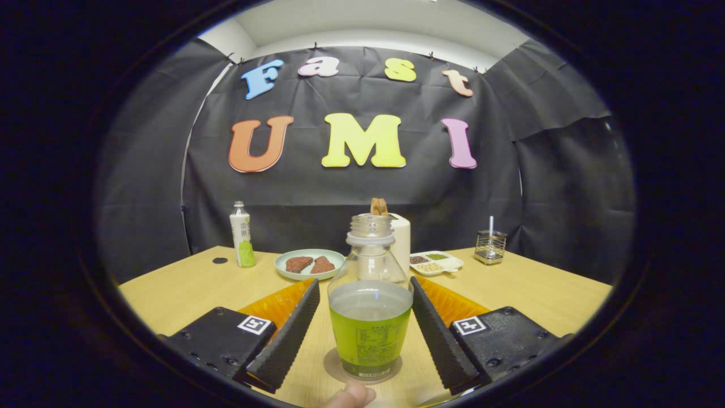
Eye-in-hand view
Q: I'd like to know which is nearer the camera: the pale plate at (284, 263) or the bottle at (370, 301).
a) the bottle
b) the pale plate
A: a) the bottle
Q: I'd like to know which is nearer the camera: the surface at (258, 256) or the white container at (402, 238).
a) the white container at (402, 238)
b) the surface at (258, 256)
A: a) the white container at (402, 238)
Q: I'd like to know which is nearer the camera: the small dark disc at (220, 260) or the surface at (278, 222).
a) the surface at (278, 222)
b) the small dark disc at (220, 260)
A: b) the small dark disc at (220, 260)
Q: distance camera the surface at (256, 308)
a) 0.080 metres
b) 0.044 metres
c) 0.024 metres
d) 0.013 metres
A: a) 0.080 metres
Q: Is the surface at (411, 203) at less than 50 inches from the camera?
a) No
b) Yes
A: b) Yes
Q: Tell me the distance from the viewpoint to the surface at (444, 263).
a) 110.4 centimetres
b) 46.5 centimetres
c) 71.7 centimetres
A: b) 46.5 centimetres
